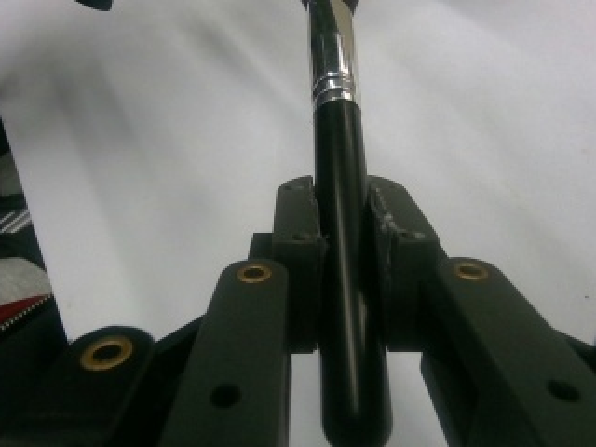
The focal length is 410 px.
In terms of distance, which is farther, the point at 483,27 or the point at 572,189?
the point at 483,27

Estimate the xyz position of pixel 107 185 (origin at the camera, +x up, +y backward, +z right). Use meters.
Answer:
(0.023, -0.242, -0.113)

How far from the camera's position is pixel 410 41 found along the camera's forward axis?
0.692 ft

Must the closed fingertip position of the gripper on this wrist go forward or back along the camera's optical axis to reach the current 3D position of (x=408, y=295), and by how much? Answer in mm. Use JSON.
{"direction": "back", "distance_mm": 35}

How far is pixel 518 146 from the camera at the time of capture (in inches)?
6.61

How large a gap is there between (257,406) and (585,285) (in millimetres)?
139

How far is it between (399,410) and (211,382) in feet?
0.364

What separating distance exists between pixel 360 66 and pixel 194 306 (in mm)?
149

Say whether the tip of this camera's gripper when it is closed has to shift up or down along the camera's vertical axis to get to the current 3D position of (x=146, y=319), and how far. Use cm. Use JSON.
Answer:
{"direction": "down", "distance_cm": 3.9}

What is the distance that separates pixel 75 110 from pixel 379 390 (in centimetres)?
29.0

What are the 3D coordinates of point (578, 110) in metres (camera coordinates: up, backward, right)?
(0.047, -0.166, 0.118)

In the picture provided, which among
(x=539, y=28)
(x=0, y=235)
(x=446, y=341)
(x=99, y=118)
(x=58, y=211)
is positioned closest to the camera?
(x=446, y=341)

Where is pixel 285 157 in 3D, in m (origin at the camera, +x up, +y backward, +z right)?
(0.034, -0.206, -0.006)

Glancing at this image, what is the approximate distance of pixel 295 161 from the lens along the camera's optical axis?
20.3 centimetres

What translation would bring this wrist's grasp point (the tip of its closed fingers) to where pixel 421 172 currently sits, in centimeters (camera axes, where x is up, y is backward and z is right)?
(2.9, -6.5, 4.3)

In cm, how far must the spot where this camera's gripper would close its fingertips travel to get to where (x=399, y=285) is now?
3.7

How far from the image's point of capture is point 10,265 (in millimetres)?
294

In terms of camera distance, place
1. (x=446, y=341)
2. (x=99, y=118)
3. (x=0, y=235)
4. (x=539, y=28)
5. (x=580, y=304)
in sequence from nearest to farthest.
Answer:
(x=446, y=341), (x=580, y=304), (x=539, y=28), (x=99, y=118), (x=0, y=235)

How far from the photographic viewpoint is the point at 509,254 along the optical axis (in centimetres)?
15.1

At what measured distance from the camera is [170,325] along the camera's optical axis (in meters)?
0.187

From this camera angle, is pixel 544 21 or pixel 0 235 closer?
pixel 544 21

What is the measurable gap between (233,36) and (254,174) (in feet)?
0.362

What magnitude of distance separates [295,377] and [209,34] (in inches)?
8.83

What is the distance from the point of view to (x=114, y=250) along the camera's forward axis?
219mm

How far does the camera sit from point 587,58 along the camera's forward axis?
0.573 feet

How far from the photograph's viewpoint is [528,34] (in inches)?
7.46
